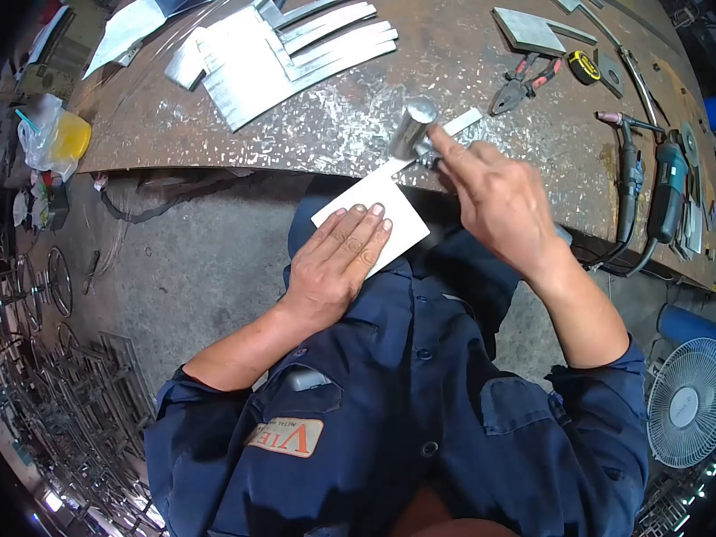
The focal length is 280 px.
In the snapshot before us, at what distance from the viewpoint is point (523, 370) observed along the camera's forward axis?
1.032m

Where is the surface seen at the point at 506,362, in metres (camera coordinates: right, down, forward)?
(0.651, 0.418, 1.036)

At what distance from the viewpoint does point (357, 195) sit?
29.9 centimetres

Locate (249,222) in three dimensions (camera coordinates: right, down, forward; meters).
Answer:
(-0.418, -0.175, 0.996)

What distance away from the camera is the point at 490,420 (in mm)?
195

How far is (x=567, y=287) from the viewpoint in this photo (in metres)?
0.201

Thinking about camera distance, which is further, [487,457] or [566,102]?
[566,102]

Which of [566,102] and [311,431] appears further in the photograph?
[566,102]

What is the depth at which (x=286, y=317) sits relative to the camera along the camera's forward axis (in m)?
0.319

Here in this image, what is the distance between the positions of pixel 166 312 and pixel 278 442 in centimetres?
125.3

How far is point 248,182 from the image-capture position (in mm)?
961

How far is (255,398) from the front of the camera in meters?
0.252

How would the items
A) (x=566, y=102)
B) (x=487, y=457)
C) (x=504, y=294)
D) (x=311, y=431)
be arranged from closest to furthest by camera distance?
(x=487, y=457) → (x=311, y=431) → (x=566, y=102) → (x=504, y=294)

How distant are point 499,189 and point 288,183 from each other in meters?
0.895

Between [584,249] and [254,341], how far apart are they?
128.5 centimetres

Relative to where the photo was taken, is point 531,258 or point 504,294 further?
point 504,294

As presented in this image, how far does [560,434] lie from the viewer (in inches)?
6.11

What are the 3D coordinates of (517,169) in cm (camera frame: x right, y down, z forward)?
(12.7, -8.0, 18.4)

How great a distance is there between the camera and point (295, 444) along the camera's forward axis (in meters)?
0.189

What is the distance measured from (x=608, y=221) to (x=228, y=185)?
114.8 centimetres

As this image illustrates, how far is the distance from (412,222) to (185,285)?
44.69 inches

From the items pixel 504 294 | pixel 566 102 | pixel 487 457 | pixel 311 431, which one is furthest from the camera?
pixel 504 294

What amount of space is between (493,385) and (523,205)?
0.559ft
